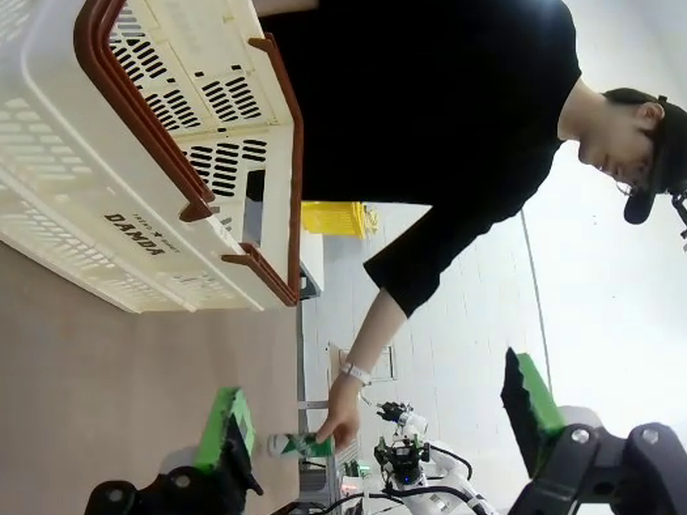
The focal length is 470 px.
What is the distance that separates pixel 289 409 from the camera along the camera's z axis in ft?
3.726

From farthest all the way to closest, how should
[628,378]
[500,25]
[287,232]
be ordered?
[628,378] > [500,25] > [287,232]

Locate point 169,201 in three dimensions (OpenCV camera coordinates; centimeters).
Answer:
(-10.6, -3.4, 27.5)

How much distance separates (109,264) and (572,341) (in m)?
4.122

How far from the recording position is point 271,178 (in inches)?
21.66

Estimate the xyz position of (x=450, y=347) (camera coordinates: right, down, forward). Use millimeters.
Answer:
(934, 785, 4027)

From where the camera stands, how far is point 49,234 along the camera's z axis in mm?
315

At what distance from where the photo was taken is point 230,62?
473 millimetres

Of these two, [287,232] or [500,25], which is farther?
[500,25]

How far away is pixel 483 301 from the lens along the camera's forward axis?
4070 millimetres

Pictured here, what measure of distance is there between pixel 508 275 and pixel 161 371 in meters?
3.906

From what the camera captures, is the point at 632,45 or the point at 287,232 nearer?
the point at 287,232

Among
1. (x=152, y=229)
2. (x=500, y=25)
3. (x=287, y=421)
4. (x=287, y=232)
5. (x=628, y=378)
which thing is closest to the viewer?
(x=152, y=229)

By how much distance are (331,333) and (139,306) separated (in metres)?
3.854

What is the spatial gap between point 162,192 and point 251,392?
69.3cm

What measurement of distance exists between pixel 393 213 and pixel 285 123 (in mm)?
3917

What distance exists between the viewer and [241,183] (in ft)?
1.835

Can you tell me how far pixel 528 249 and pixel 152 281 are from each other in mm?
4128

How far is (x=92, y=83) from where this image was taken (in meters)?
0.170

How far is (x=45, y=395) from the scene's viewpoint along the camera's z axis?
0.354m

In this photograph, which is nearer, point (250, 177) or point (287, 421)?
point (250, 177)

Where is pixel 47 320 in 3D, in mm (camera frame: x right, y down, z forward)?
(-269, 59, 372)

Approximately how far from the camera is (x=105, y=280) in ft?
1.341
